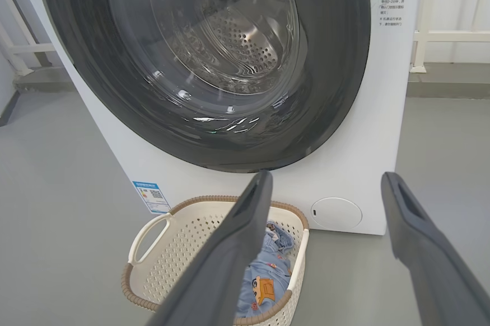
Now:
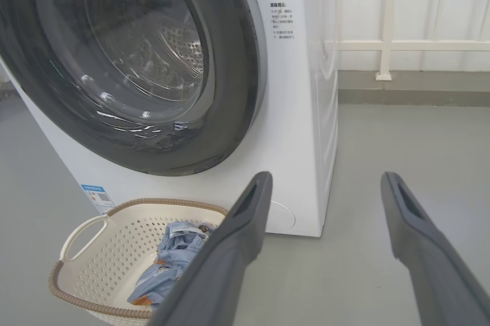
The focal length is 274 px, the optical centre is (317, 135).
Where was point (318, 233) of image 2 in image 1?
[383, 231]
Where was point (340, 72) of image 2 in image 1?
hidden
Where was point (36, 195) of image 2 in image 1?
[72, 193]
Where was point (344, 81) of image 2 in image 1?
hidden
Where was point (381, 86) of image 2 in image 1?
[417, 79]
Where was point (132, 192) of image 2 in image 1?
[189, 189]
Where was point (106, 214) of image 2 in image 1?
[168, 212]
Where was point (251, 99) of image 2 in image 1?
[353, 90]
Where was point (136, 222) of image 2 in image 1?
[196, 220]
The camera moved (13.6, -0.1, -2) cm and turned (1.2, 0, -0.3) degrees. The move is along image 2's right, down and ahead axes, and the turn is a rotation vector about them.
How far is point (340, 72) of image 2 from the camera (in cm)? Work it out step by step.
Match in image 1: hidden, so can't triangulate
Depth ≈ 122.1 cm
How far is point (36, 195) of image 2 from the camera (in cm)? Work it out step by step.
Match in image 1: (72, 193)
Lens distortion: too large to triangulate
Depth ≈ 77.5 cm
